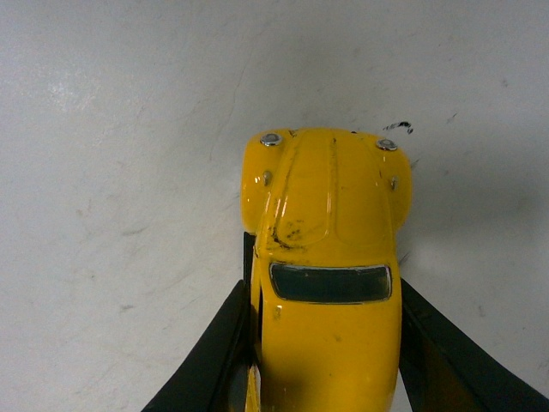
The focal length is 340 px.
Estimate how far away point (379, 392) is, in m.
0.075
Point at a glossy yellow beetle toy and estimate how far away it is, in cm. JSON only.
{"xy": [327, 192], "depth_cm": 8.0}
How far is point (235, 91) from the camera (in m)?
0.105
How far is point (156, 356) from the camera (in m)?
0.118
